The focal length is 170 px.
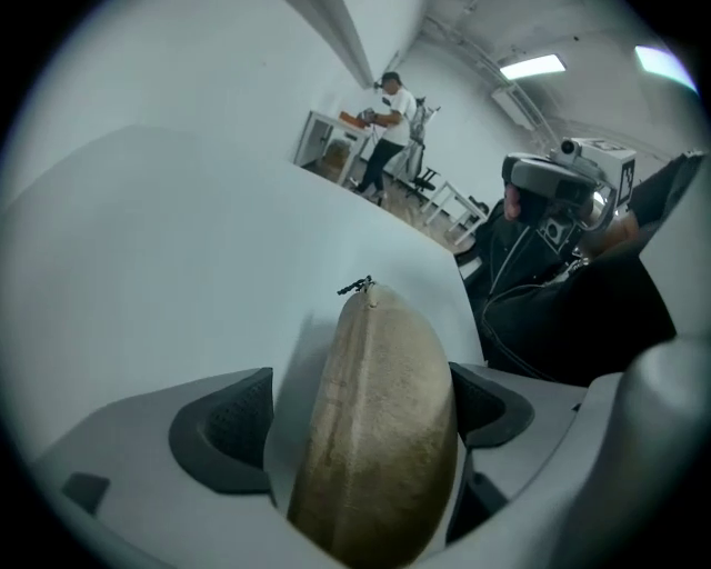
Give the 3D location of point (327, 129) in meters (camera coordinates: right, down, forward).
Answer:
(-0.476, -2.146, 1.804)

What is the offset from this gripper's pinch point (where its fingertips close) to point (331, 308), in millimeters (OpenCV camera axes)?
(-36, -31, 47)

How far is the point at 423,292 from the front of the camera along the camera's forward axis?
0.780 feet

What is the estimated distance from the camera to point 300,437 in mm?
88

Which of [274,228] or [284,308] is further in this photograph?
[274,228]

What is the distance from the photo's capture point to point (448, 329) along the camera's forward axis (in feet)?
0.72

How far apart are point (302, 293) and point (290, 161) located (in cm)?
201.4

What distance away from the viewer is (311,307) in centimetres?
14.8

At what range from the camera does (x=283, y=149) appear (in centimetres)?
119.9

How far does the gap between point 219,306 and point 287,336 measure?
6.1 centimetres

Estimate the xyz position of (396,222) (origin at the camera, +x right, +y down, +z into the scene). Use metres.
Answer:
(0.066, -0.120, 0.310)

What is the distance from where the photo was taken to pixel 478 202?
3.15 m

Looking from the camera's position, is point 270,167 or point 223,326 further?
point 270,167

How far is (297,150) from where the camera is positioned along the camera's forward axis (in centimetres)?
146.6

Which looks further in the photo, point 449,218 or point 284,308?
point 449,218

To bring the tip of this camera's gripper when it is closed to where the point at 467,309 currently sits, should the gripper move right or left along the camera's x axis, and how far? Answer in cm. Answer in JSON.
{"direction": "right", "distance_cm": 18.0}

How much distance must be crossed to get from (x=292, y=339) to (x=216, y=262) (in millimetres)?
102

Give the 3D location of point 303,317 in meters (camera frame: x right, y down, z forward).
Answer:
(-0.050, 0.028, 0.139)

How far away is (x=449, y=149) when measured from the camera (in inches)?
105.64

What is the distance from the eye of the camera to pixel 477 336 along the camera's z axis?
0.25 meters

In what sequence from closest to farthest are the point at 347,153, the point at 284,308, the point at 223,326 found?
the point at 223,326
the point at 284,308
the point at 347,153

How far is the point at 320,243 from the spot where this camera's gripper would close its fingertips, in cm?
14.8

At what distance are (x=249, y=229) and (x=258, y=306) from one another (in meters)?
0.10

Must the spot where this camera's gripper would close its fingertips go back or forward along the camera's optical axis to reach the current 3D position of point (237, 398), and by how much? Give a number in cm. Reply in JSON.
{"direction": "back", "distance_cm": 4.7}

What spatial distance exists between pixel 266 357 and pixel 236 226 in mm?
145

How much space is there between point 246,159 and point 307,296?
29.2 centimetres

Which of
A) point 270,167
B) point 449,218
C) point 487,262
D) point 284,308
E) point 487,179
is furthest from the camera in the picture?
point 449,218
